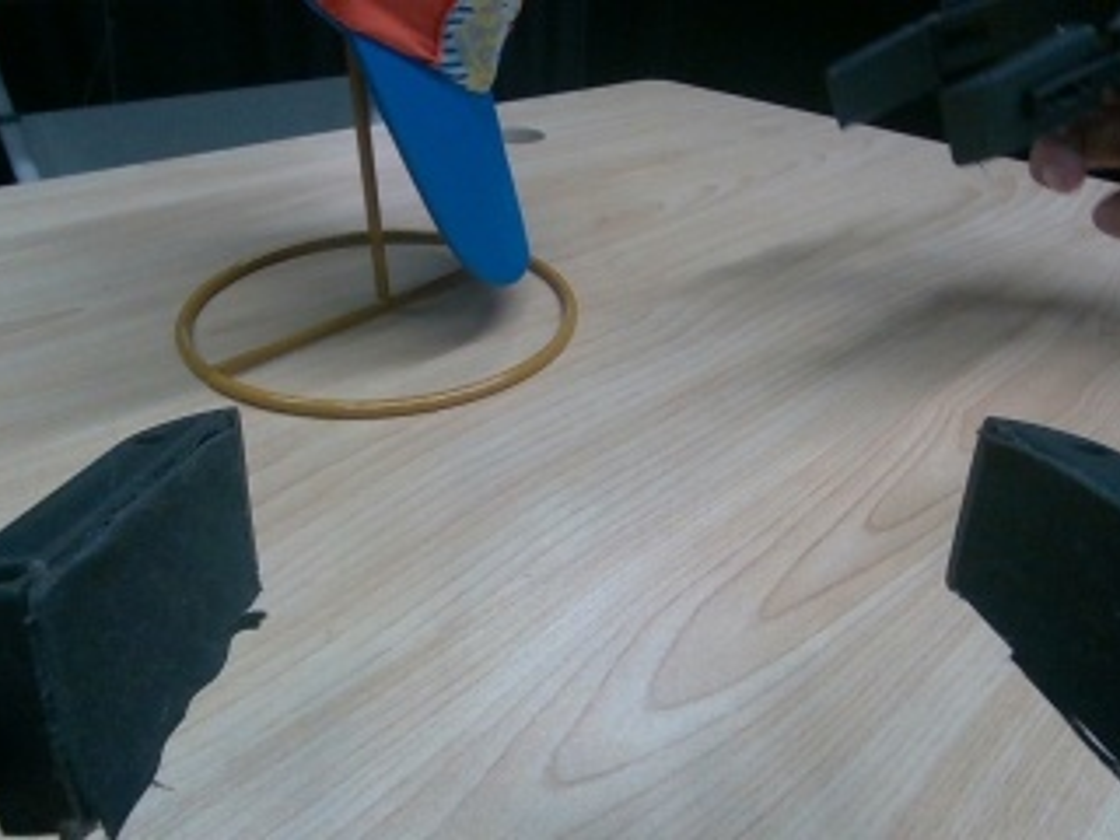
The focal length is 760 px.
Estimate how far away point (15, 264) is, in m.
0.353
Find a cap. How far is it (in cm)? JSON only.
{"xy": [425, 43], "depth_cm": 23.1}
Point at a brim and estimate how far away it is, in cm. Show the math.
Pixel: (442, 120)
Opposite edges: (414, 59), (516, 278)
Size in the image = √((516 - 414)² + (278 - 59)²) = 242 px
True size ≈ 8.0 cm
Depth = focal length · true size / size in the image = 760 · 8.0 / 242 = 25.1 cm
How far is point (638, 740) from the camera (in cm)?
15.8
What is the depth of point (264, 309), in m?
0.316
